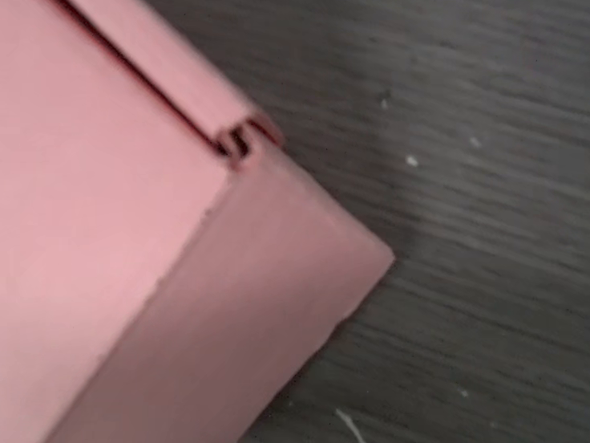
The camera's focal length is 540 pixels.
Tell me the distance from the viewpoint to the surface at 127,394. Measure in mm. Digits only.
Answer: 76
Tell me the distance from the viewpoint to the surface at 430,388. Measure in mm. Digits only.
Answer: 103
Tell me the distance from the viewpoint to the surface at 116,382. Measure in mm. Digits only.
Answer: 73
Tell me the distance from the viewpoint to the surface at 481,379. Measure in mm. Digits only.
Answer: 102
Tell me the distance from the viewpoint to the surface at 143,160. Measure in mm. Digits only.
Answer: 67
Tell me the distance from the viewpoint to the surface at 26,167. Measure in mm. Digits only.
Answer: 69
